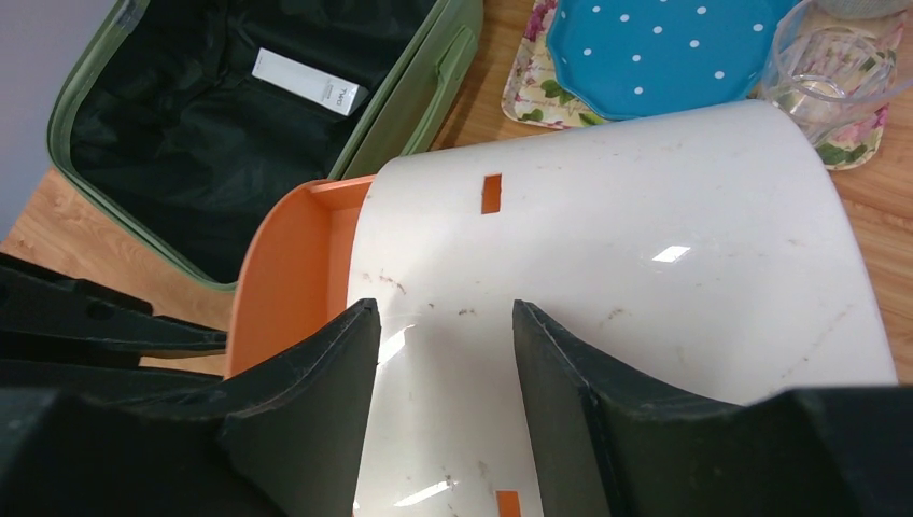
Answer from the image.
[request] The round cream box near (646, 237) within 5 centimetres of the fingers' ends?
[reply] No.
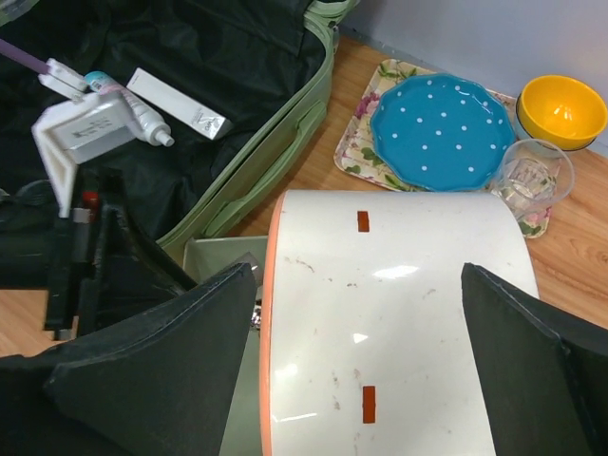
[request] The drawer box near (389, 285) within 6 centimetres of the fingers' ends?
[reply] No.
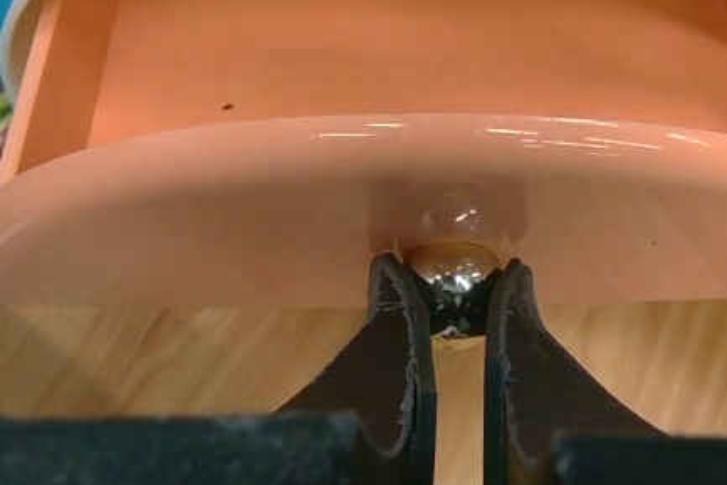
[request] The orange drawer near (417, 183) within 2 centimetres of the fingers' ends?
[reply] No.
